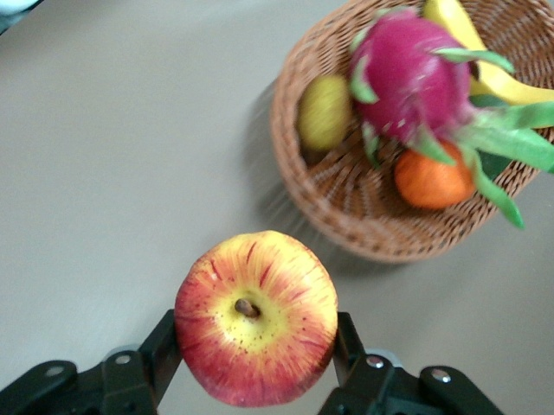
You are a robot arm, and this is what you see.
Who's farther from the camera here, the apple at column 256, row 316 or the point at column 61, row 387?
The apple at column 256, row 316
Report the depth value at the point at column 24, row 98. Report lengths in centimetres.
Approx. 30.5 cm
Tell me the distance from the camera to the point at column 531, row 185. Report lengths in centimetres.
Approx. 41.2 cm
